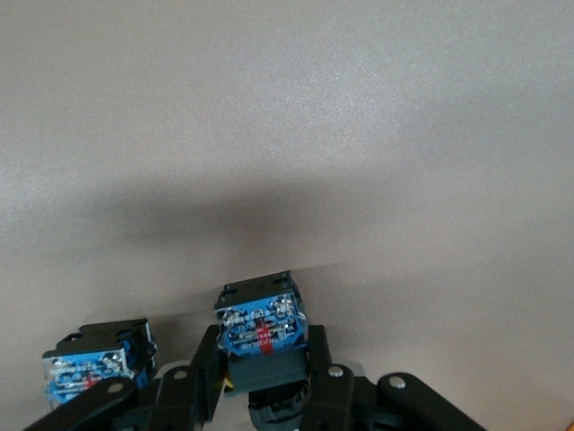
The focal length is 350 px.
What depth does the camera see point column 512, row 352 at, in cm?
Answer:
17.3 cm
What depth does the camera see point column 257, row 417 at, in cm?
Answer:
14.3 cm
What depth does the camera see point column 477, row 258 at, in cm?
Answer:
16.4 cm
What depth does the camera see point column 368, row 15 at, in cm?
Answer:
14.6 cm
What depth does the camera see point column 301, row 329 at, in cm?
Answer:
14.3 cm
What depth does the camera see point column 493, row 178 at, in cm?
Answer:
15.8 cm
